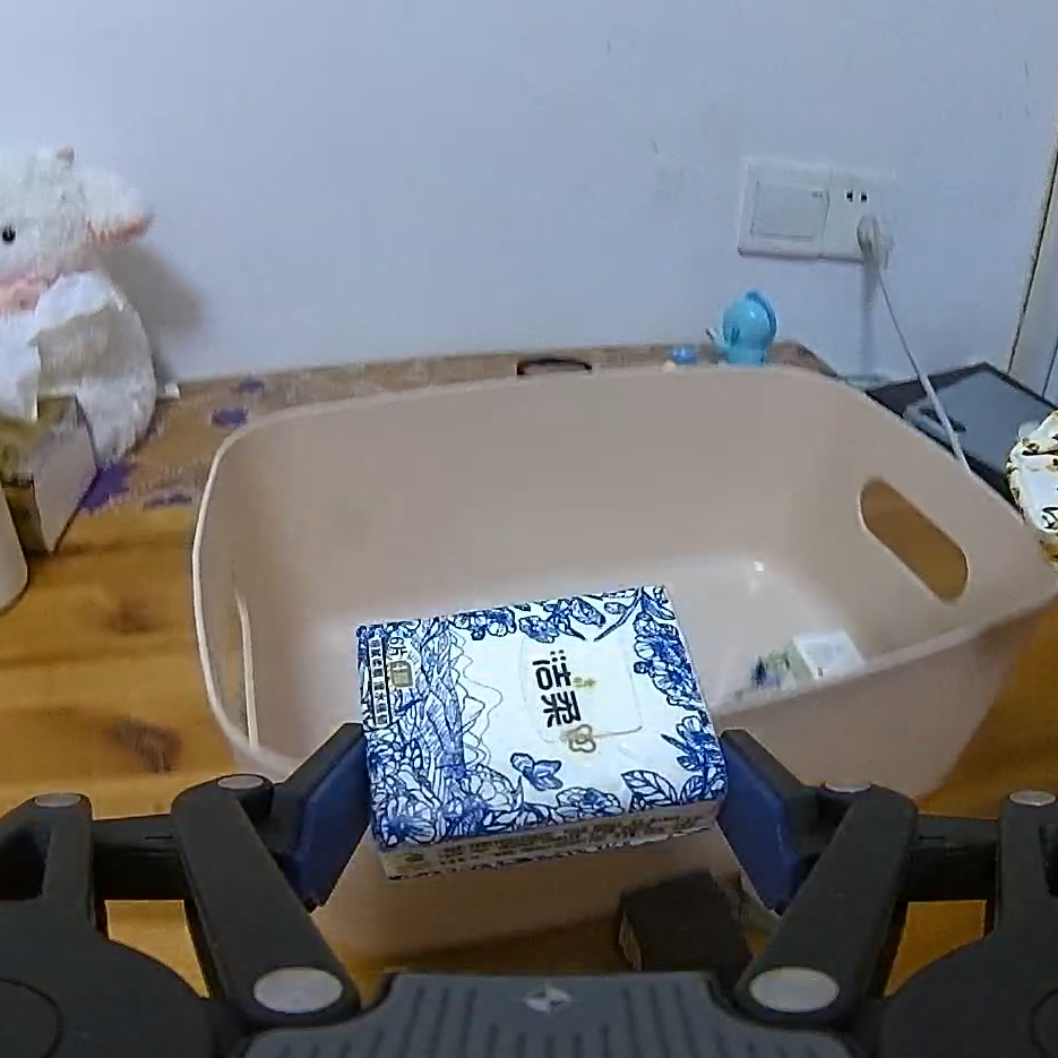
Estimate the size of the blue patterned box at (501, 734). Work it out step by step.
True size ~ 5.6 cm
Endpoints: (368, 753), (706, 707)
Apparent size = sqrt((706 - 368)**2 + (753 - 707)**2) = 341 px
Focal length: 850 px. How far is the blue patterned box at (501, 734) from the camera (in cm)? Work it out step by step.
Depth = focal length * true size / apparent size = 850 * 5.6 / 341 = 14.0 cm
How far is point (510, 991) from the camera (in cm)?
6.0
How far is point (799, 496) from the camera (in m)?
0.417
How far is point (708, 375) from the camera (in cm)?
38.7
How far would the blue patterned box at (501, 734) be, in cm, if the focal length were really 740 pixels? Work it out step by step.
Depth = focal length * true size / apparent size = 740 * 5.6 / 341 = 12.2 cm
